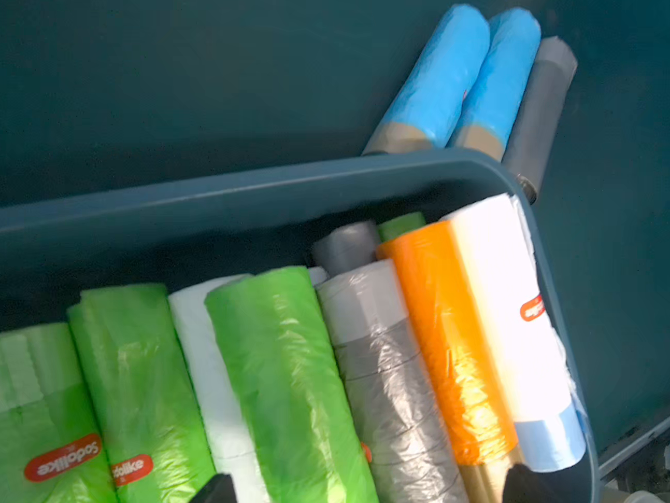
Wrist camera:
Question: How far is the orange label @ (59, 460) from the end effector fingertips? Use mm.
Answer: About 124 mm.

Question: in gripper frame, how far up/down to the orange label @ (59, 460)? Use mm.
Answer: Down by 31 mm.

